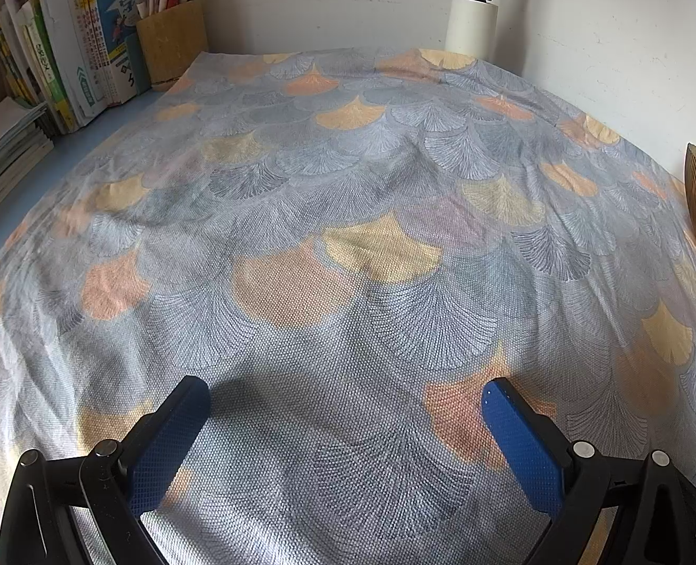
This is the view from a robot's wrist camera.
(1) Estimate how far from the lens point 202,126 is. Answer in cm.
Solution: 23.7 cm.
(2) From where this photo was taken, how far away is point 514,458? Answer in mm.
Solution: 78 mm.
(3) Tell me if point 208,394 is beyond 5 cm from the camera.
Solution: Yep.
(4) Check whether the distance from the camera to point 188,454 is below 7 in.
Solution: Yep.
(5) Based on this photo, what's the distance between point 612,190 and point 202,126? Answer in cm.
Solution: 36.1 cm.
